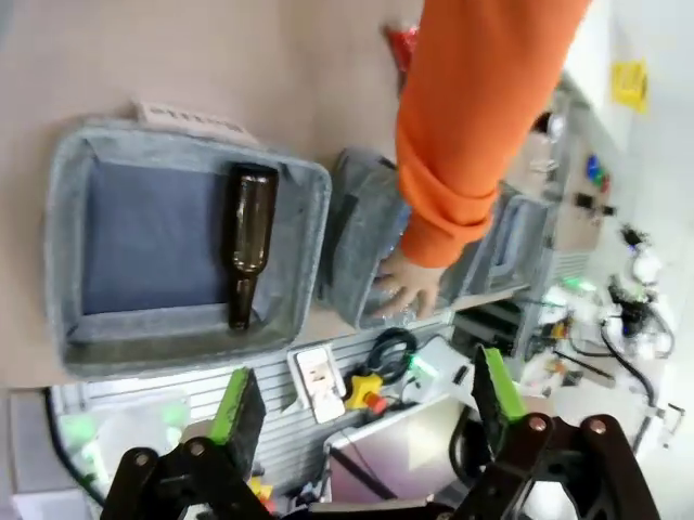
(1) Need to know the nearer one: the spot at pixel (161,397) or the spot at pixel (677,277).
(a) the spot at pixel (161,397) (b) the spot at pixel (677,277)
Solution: a
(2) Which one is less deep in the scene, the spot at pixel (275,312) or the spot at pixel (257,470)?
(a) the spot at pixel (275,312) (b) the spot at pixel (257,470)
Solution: a
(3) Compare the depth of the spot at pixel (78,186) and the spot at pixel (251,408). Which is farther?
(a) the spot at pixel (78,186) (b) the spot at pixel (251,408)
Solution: a
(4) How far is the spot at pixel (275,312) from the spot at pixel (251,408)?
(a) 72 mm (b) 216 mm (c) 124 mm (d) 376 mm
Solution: d
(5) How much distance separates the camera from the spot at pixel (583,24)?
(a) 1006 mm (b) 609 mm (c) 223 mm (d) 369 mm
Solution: a
